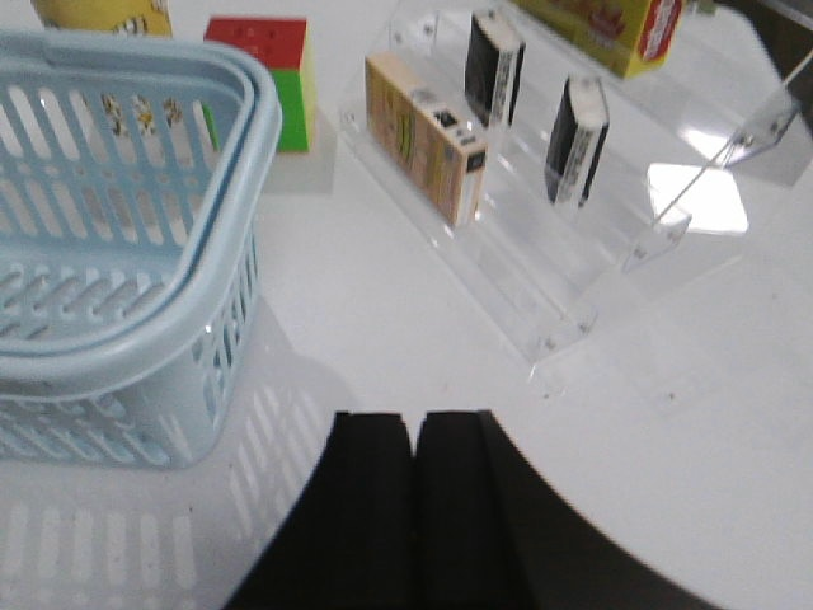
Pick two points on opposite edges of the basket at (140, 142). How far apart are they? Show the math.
Actual span ≈ 24.7 cm
Opposite edges: (141, 40), (141, 465)
Apparent span = 465 - 40 = 425 px
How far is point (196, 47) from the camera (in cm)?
36.3
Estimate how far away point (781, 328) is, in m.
0.482
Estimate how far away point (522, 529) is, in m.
0.079
